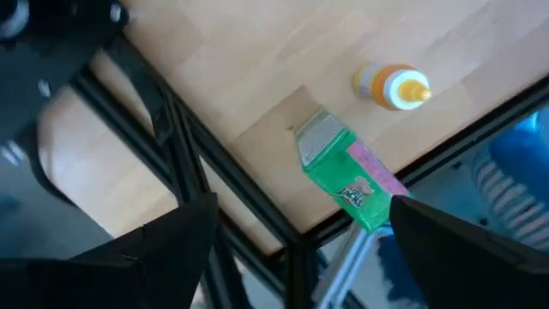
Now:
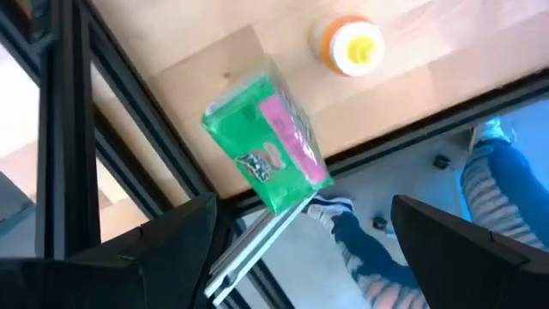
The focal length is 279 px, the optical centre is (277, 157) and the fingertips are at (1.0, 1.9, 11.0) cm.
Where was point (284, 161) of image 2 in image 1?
[372, 187]
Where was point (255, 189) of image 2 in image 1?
[351, 214]
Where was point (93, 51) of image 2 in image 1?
[192, 137]
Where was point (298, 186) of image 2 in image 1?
[386, 205]
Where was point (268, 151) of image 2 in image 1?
[359, 183]
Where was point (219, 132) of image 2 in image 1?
[318, 177]
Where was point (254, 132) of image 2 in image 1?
[346, 171]
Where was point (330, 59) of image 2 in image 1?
[385, 101]
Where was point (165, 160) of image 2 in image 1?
[253, 210]
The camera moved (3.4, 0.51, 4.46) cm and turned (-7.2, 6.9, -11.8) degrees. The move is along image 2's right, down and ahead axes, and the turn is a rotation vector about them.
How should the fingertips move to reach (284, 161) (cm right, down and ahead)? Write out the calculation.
In image 1: (372, 187)
Lens distortion: small
Without the rotation = (372, 187) rotated by (7.2, -6.9, 11.8) degrees = (331, 166)
Shift in x = 331 - 284 = 47 px
Pixels from centre = 331 - 277 = 54 px
Depth = (focal length * move right - pixels from centre * move ahead) / shift = (279 * 3.4 - 54 * 4.46) / 47 = (948.6 - 240.84) / 47 = 707.76 / 47 = 15.1 cm
Right of the camera = (x - centre x) * depth / focal length = (284 - 277) * 15.1 / 279 = 0.4 cm
Down from the camera = (y - centre y) * depth / focal length = (161 - 157) * 15.1 / 279 = 0.2 cm
Offset = (right, down, depth) - fingertips = (0.4, 0.2, 15.1) - (1.0, 1.9, 11.0) = (-0.6, -1.7, 4.1) cm
Between the fingers? no
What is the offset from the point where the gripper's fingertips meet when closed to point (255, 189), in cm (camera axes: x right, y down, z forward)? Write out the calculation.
In image 1: (351, 214)
Lens distortion: small
Without the rotation = (351, 214) rotated by (7.2, -6.9, 11.8) degrees = (306, 187)
Shift in x = 306 - 255 = 51 px
Pixels from centre = 306 - 277 = 29 px
Depth = (focal length * move right - pixels from centre * move ahead) / shift = (279 * 3.4 - 29 * 4.46) / 51 = (948.6 - 129.34) / 51 = 819.26 / 51 = 16.1 cm
Right of the camera = (x - centre x) * depth / focal length = (255 - 277) * 16.1 / 279 = -1.3 cm
Down from the camera = (y - centre y) * depth / focal length = (189 - 157) * 16.1 / 279 = 1.8 cm
Offset = (right, down, depth) - fingertips = (-1.3, 1.8, 16.1) - (1.0, 1.9, 11.0) = (-2.3, -0.1, 5.1) cm
Between the fingers? no
